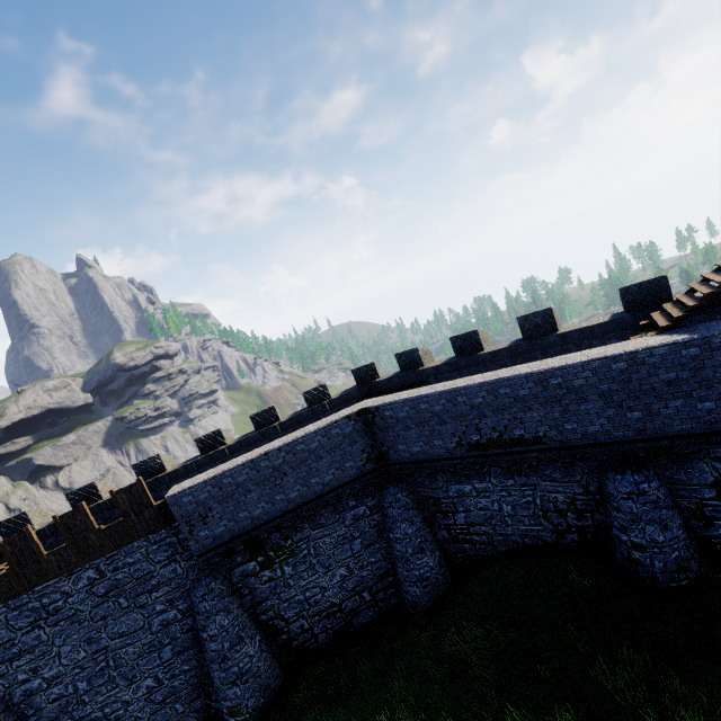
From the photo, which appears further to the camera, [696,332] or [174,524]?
[174,524]

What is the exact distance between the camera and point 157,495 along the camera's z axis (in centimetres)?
1714

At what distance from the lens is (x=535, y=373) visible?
11.1 meters

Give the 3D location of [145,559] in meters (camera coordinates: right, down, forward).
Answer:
(-8.28, 7.67, 13.91)

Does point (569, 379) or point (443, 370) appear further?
point (443, 370)

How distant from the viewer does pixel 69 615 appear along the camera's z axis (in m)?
13.4

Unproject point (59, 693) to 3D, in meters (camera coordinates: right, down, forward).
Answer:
(-11.28, 12.46, 13.49)

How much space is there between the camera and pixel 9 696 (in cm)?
1316

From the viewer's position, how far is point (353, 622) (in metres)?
15.8

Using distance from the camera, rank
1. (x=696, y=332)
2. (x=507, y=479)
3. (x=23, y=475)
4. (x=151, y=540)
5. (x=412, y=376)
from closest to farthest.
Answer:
1. (x=696, y=332)
2. (x=507, y=479)
3. (x=151, y=540)
4. (x=412, y=376)
5. (x=23, y=475)

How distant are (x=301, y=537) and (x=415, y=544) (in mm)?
4726

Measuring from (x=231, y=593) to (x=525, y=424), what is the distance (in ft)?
42.7

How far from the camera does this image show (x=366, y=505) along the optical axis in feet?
51.3

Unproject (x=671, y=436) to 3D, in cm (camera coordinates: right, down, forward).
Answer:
(848, 207, 981)

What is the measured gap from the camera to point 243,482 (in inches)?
554

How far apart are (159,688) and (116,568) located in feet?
17.2

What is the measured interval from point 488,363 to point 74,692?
67.7ft

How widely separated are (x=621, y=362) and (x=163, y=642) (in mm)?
19027

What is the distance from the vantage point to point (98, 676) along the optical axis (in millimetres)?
13742

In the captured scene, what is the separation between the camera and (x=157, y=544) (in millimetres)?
13977

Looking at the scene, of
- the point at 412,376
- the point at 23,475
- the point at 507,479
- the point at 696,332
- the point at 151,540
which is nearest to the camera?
the point at 696,332

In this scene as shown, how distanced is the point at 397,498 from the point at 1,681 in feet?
51.9

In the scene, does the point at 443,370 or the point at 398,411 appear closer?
the point at 398,411
